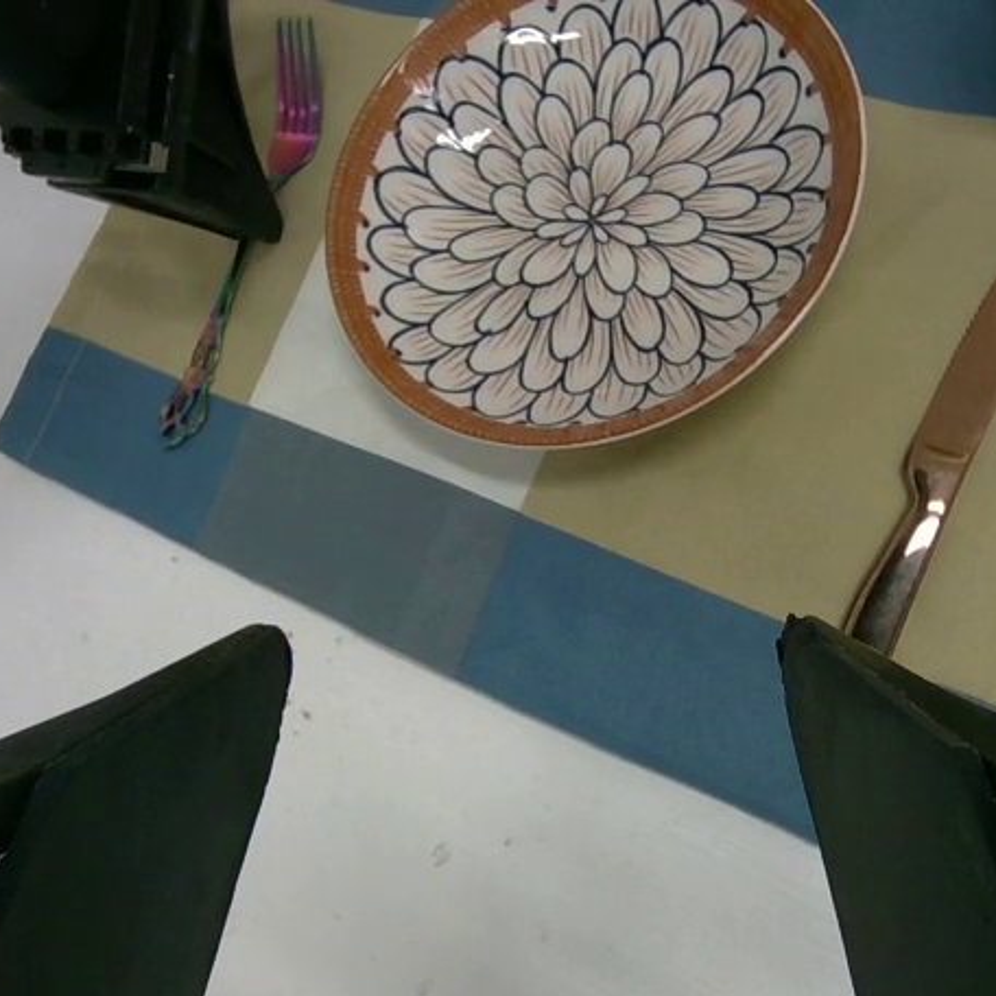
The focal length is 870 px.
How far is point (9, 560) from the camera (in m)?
0.405
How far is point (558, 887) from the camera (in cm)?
29.8
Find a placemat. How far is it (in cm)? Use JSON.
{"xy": [606, 588], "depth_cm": 31.0}
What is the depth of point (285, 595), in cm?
35.1
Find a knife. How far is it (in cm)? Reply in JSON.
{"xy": [955, 424], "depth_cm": 28.7}
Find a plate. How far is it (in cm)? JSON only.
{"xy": [595, 197], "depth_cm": 34.0}
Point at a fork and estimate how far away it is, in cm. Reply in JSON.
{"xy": [300, 70], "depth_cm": 40.4}
